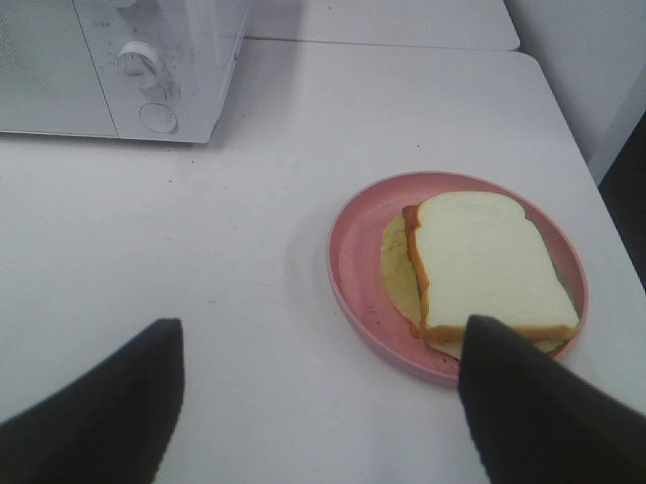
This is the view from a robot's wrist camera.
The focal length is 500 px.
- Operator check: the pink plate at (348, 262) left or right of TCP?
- Right, as far as I can tell.
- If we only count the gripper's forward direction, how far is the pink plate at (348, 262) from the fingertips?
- 11.4 in in the pointing direction.
